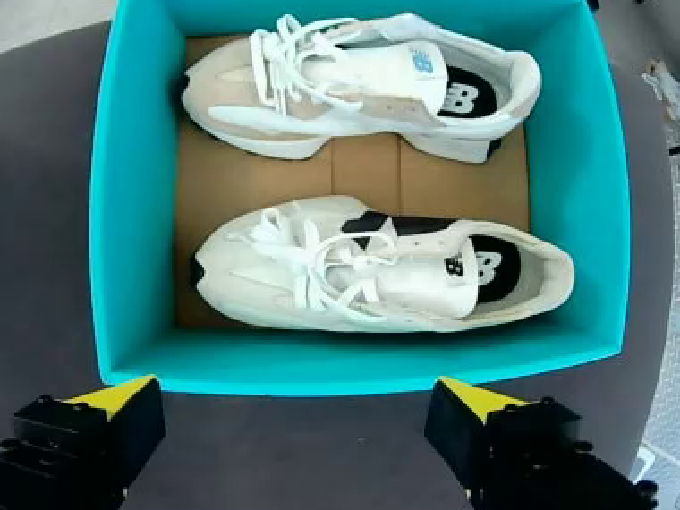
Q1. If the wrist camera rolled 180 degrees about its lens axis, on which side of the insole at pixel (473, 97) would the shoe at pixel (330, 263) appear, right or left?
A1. right

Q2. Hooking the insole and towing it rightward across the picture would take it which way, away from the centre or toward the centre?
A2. away from the centre

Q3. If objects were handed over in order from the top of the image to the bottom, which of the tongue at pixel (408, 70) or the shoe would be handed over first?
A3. the tongue

